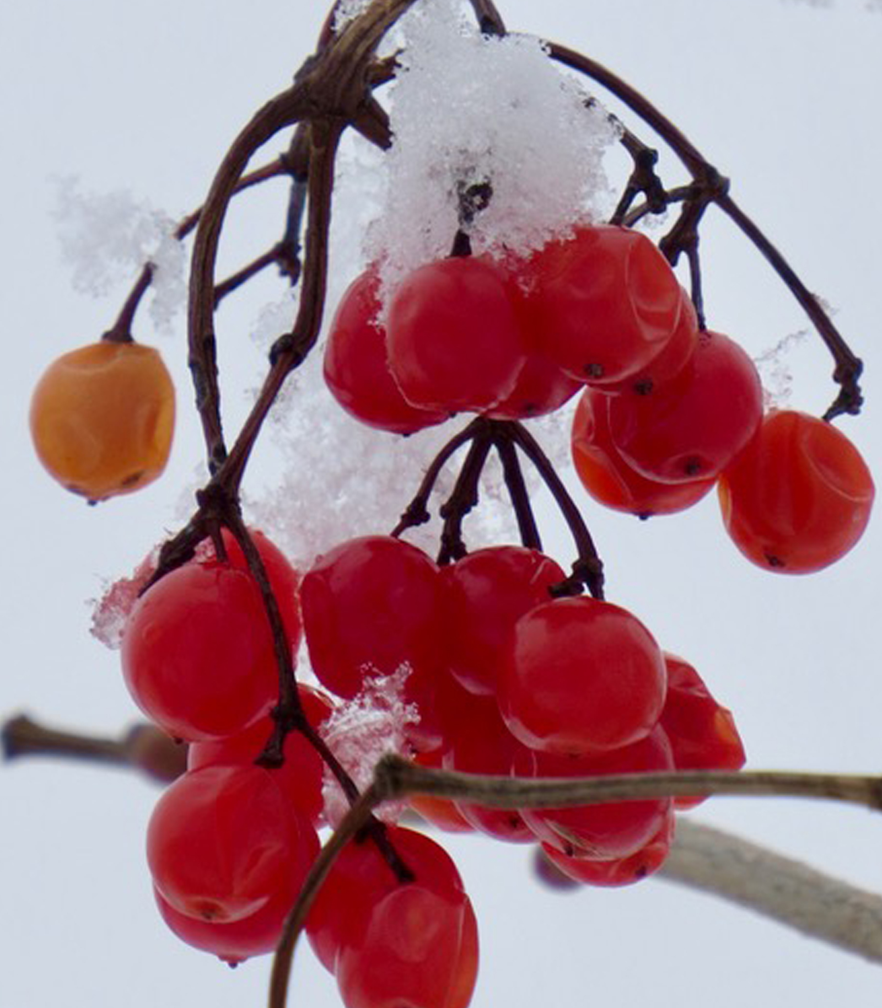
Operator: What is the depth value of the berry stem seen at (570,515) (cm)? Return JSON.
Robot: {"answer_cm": 14.3}
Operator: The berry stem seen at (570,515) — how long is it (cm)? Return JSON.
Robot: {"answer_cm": 1.1}
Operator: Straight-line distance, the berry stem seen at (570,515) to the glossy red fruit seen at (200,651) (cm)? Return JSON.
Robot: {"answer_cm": 2.4}
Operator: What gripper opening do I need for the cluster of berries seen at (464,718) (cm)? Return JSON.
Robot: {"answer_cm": 3.1}
